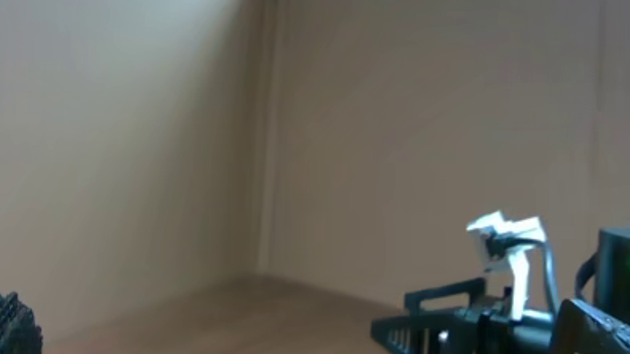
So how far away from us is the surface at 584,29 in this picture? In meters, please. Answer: 0.821 m
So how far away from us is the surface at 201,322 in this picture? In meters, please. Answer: 0.859 m
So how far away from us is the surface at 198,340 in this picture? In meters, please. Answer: 0.797 m
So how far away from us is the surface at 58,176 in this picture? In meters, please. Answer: 0.705 m
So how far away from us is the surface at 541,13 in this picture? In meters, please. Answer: 0.848 m
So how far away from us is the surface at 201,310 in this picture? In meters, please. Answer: 0.913 m
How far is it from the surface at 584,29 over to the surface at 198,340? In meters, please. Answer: 0.775 m
